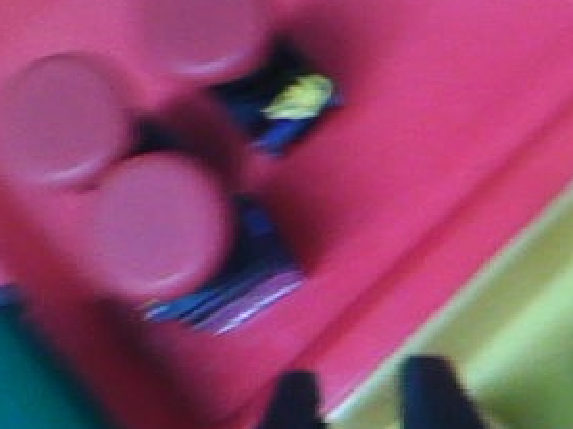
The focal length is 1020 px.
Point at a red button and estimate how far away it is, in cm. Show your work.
Position in the image: (163, 221)
Edges: (161, 153), (161, 298)
Apparent size = 298 − 153 = 145 px
True size ≈ 3.6 cm
Distance from the camera = focal length × true size / apparent size = 1020 × 3.6 / 145 = 25.3 cm
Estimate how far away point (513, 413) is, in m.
0.301
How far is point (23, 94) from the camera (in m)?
0.270
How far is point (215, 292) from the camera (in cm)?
28.5
